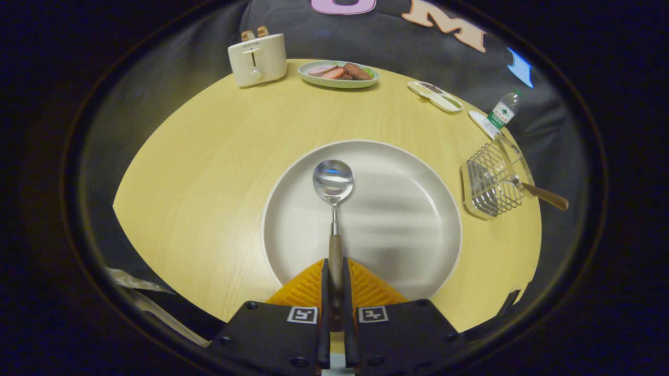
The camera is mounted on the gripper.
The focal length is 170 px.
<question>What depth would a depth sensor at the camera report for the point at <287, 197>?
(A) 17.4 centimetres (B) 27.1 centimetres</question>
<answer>A</answer>
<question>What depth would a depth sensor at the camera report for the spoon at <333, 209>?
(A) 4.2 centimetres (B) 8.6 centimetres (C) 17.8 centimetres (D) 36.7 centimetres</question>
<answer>C</answer>
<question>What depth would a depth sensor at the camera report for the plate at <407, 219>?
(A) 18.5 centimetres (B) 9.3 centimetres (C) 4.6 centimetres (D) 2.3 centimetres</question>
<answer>A</answer>
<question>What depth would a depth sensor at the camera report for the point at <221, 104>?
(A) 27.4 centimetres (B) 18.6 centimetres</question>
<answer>A</answer>
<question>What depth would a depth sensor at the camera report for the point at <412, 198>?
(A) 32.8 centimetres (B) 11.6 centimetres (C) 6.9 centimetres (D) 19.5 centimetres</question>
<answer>D</answer>
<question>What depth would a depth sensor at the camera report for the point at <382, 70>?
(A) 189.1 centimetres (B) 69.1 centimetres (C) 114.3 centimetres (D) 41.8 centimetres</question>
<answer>D</answer>
